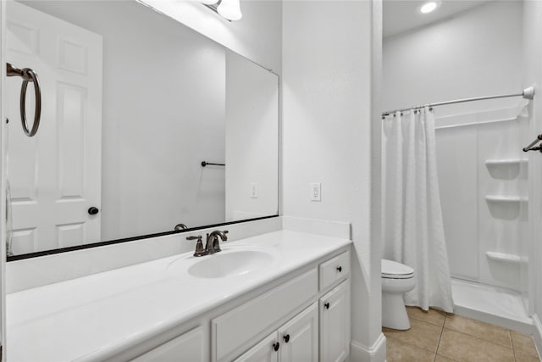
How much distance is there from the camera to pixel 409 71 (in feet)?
9.62

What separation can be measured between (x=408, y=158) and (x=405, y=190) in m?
0.29

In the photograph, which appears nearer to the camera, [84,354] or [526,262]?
[84,354]

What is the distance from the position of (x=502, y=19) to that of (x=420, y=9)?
720mm

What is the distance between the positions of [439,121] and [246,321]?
2.85 metres

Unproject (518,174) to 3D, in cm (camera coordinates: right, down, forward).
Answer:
(219, -6, 235)

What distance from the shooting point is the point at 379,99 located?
5.29 ft

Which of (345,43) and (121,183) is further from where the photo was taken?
(345,43)

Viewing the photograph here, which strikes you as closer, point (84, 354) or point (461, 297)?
point (84, 354)

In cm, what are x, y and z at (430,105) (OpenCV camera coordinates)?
(142, -67, 235)

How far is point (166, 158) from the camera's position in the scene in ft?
4.03

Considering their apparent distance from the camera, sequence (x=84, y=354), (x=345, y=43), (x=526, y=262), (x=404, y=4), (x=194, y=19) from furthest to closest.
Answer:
(x=404, y=4) → (x=526, y=262) → (x=345, y=43) → (x=194, y=19) → (x=84, y=354)

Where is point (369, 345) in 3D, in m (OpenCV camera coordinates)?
(0.57, 0.94, 1.52)

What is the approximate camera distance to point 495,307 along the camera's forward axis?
6.97 feet

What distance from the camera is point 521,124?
231 centimetres

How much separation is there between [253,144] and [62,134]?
1048mm

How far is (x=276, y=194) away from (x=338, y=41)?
1043mm

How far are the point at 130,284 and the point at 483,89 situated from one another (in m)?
3.25

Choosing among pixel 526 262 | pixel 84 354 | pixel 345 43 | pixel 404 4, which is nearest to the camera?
pixel 84 354

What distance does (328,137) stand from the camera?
5.49 feet

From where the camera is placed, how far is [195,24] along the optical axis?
4.42ft

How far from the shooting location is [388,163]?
2574 millimetres

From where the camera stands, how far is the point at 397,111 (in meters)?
2.48
